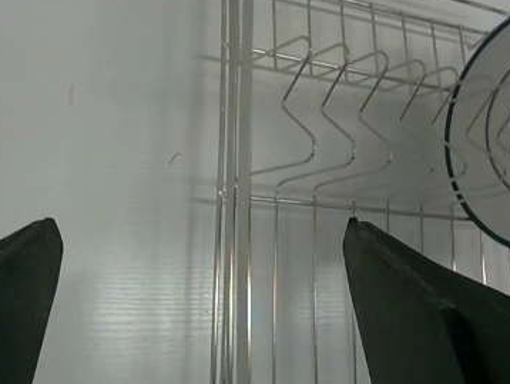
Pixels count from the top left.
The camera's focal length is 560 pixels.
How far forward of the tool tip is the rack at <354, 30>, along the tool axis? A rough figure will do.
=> About 31 cm.
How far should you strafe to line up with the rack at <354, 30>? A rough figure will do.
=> My estimate is 12 cm to the right.
